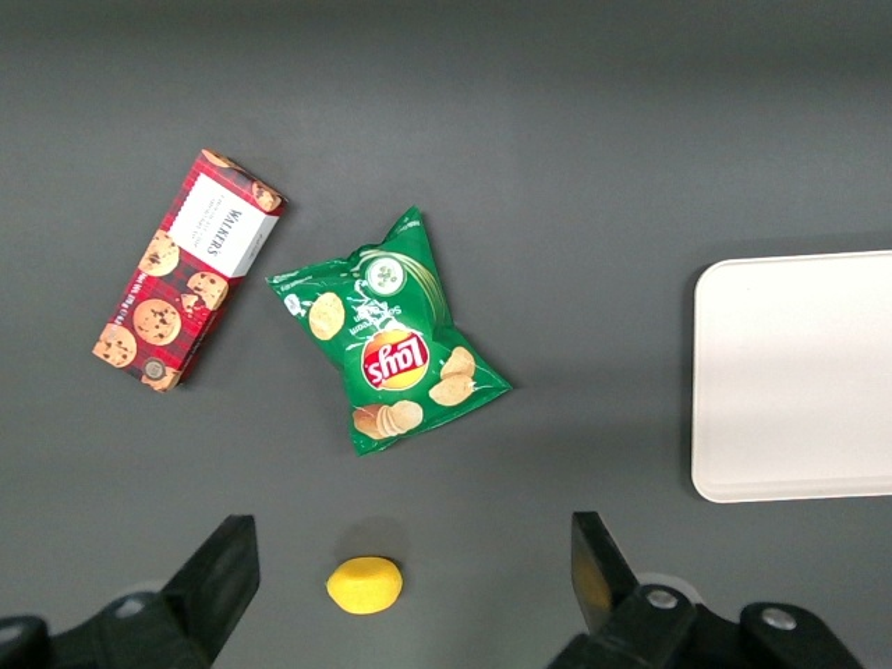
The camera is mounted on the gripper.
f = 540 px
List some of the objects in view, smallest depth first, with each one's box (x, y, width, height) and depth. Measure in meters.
1. red cookie box: [93, 149, 194, 243]; 0.484 m
2. green chip bag: [268, 208, 244, 246]; 0.497 m
3. white tray: [693, 251, 199, 252]; 0.550 m
4. yellow lemon: [326, 556, 77, 59]; 0.557 m

